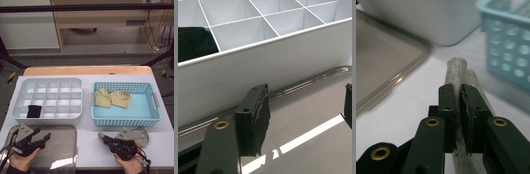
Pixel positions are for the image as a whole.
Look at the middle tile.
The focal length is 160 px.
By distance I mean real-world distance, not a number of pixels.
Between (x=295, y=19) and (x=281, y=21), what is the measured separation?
0.022 meters

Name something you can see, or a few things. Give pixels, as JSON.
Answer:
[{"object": "clear lid", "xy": [326, 108]}]

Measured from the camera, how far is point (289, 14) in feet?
0.670

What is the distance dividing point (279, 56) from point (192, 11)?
16.5 centimetres

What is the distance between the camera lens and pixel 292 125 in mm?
161

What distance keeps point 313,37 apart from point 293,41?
2.2 cm

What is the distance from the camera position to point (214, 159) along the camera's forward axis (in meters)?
0.052

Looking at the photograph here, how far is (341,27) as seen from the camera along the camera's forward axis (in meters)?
0.145

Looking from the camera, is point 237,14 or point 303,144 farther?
point 237,14

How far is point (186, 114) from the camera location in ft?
0.508

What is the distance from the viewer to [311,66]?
0.178 meters

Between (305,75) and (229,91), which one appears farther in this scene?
(305,75)

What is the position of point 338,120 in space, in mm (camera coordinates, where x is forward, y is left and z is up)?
(159, -79, -36)

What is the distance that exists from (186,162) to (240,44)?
0.165 m

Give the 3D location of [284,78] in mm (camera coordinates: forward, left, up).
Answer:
(173, -22, 10)

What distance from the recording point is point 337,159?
0.135 metres

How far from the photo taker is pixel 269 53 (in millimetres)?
135
